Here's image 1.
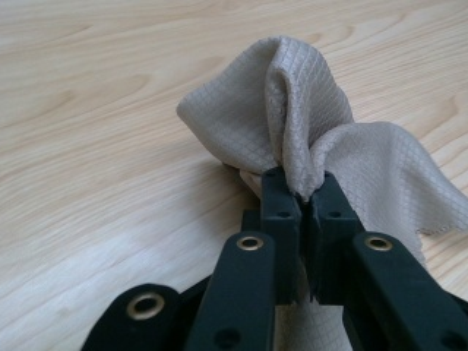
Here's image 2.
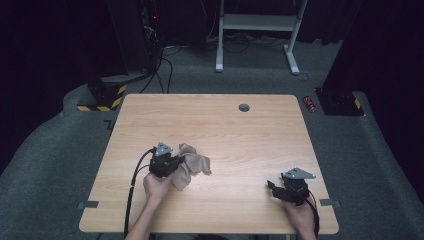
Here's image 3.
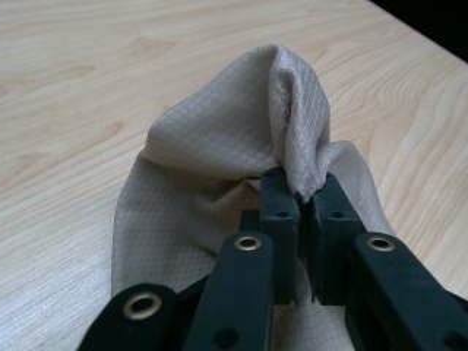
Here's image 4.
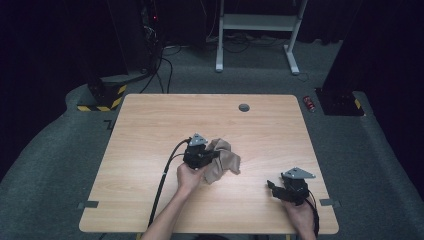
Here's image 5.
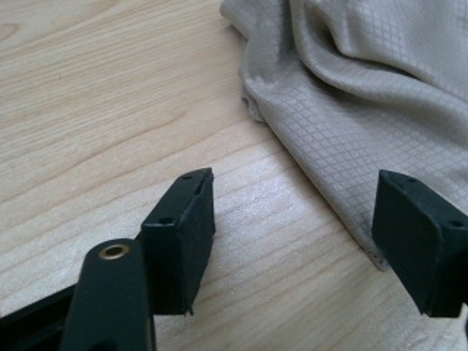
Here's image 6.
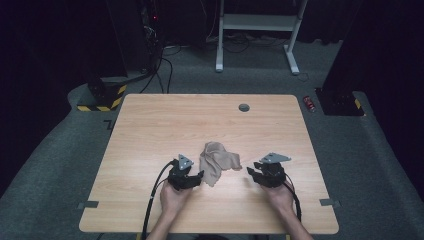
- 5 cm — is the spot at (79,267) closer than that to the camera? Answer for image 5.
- No
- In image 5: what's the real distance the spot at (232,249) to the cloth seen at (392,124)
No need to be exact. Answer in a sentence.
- I'd say 7 cm.
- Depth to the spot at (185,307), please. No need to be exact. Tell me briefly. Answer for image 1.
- Close to 6 cm.
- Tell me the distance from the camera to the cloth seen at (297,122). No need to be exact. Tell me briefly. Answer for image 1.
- About 9 cm.
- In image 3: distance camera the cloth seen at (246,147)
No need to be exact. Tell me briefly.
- 12 cm or so.
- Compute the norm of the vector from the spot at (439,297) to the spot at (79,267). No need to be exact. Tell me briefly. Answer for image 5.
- 10 cm
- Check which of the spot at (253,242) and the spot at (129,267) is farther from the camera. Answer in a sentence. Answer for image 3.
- That's the spot at (129,267).
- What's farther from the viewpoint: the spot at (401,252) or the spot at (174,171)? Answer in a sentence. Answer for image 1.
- That's the spot at (174,171).
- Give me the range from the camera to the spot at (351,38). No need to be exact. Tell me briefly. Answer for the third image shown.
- Close to 33 cm.
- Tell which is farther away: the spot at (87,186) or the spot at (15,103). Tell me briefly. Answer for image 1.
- The spot at (15,103), by depth.
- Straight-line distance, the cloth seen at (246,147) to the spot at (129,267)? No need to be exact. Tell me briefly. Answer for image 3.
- Close to 7 cm.
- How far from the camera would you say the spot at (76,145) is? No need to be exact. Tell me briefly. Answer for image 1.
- 16 cm or so.
